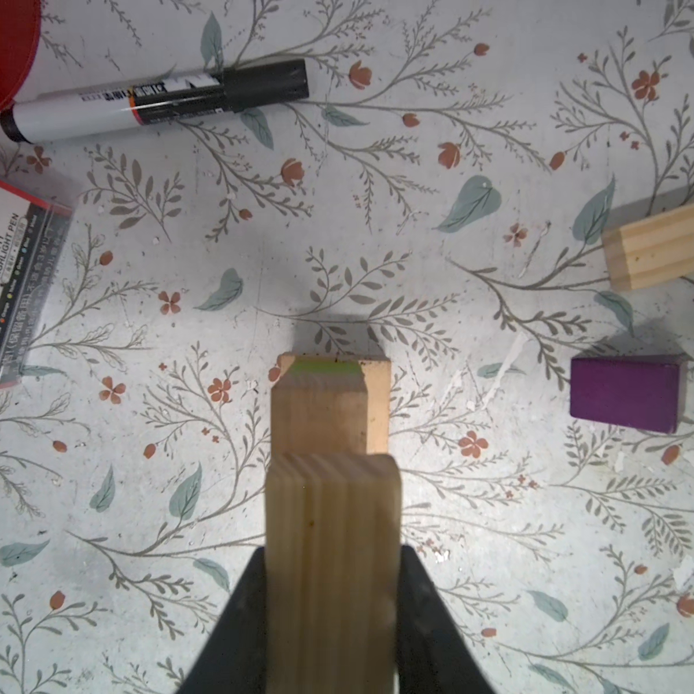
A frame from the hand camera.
- Can you tell me which is farther away, the black-capped marker or the tower?
- The black-capped marker.
- I want to know how far the pale wood brick is from the camera.
- 82 mm.
- Let me know the length of the black-capped marker.
- 145 mm.
